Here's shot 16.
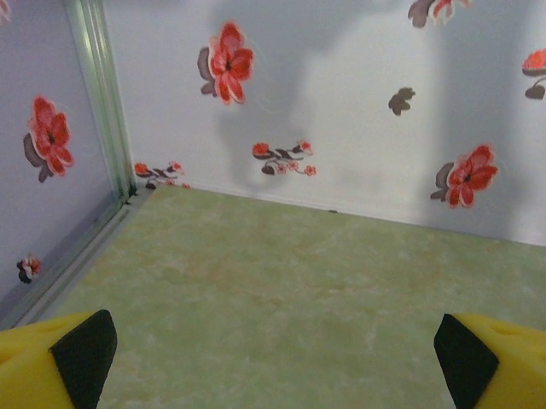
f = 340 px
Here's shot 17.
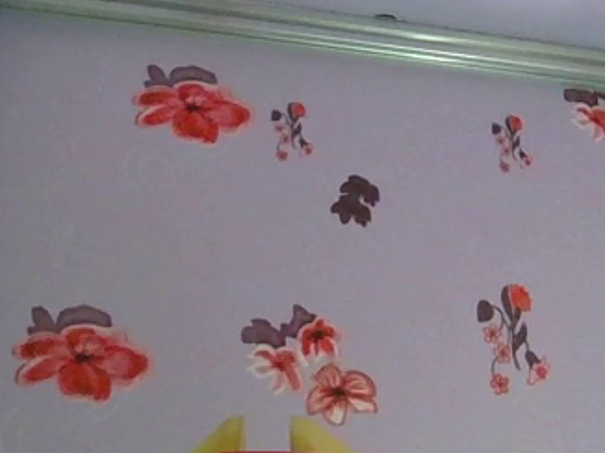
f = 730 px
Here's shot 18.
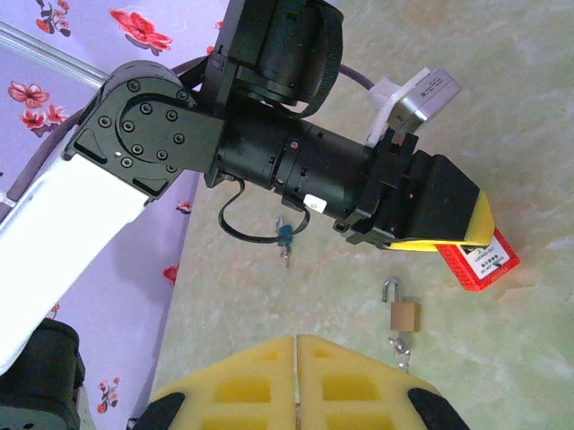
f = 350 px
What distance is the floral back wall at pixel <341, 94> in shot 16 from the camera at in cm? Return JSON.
{"estimate_cm": 51}
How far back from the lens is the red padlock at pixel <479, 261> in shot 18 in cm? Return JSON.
{"estimate_cm": 24}
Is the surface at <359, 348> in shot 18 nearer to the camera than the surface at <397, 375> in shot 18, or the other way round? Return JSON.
{"estimate": "surface at <397, 375> in shot 18"}
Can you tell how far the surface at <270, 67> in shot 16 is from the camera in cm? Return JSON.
{"estimate_cm": 50}
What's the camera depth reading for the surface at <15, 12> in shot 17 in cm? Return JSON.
{"estimate_cm": 75}
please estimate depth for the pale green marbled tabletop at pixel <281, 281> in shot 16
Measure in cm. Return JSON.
{"estimate_cm": 48}
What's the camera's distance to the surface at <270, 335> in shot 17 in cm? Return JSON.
{"estimate_cm": 69}
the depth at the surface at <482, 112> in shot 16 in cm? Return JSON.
{"estimate_cm": 49}
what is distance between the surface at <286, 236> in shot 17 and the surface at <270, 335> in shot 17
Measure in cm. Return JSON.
{"estimate_cm": 10}
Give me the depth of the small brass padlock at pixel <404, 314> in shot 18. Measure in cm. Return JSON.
{"estimate_cm": 30}
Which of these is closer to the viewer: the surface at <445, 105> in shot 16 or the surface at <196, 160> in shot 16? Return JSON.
{"estimate": "surface at <445, 105> in shot 16"}
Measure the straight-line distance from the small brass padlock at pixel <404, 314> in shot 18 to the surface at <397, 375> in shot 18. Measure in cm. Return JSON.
{"estimate_cm": 25}
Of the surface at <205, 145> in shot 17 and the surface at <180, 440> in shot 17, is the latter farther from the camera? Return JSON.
{"estimate": false}
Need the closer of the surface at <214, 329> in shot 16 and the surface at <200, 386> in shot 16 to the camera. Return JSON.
{"estimate": "surface at <200, 386> in shot 16"}
